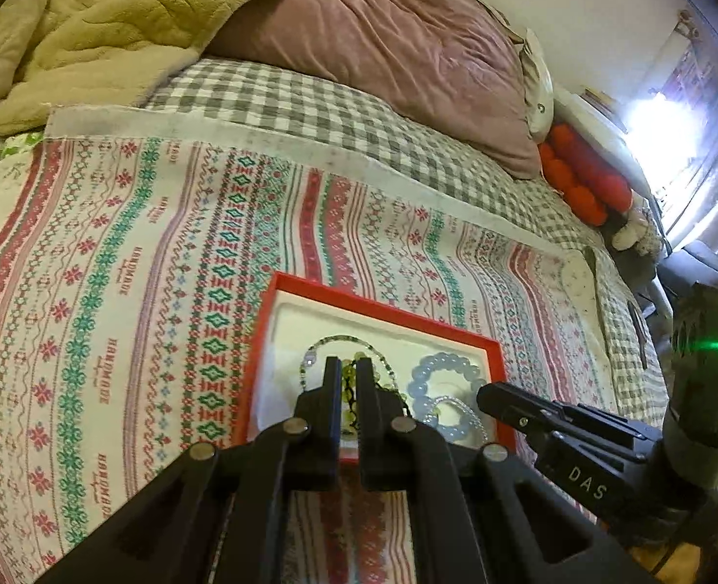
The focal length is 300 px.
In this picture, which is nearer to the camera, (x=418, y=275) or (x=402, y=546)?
(x=402, y=546)

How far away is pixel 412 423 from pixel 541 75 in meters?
0.957

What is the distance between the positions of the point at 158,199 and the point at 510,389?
0.300 meters

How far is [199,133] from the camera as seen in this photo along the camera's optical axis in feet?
0.690

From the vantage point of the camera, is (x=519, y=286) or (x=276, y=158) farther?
(x=519, y=286)

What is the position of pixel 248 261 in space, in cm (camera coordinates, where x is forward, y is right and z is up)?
(20.8, -8.1, 2.3)

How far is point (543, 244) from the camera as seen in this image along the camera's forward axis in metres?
0.436

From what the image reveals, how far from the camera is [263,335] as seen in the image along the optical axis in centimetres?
13.9

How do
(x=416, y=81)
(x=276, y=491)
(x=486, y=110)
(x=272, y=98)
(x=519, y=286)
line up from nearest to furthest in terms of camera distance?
(x=276, y=491), (x=272, y=98), (x=519, y=286), (x=416, y=81), (x=486, y=110)

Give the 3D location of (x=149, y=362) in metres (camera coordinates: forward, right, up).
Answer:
(0.139, -0.121, -0.041)

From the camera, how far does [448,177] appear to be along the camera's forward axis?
37.5 cm

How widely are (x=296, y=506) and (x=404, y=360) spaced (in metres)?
0.113

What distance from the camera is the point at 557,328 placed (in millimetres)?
369

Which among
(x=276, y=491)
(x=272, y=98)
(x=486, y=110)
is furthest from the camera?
(x=486, y=110)

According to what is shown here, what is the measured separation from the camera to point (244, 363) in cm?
17.3

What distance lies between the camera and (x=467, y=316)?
0.287 metres

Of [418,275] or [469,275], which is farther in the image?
[469,275]

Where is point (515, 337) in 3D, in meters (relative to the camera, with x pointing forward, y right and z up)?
(0.308, 0.180, -0.052)

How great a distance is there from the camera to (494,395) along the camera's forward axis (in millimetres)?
160

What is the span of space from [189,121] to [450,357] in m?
0.295

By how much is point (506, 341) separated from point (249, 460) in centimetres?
30.1

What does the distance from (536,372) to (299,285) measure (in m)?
0.293

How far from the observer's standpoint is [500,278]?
0.355 m
